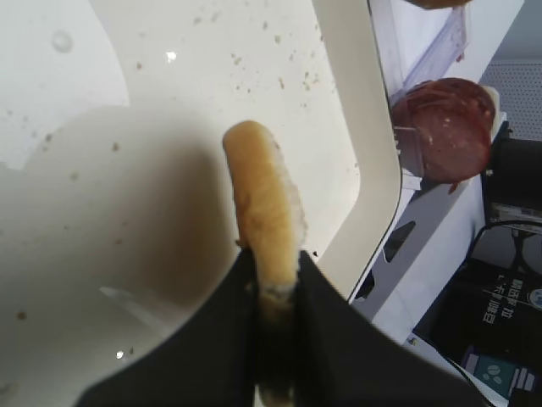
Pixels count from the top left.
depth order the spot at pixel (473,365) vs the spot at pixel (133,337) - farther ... The spot at pixel (473,365).
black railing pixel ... No black railing visible.
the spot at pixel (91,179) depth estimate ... 131 mm.
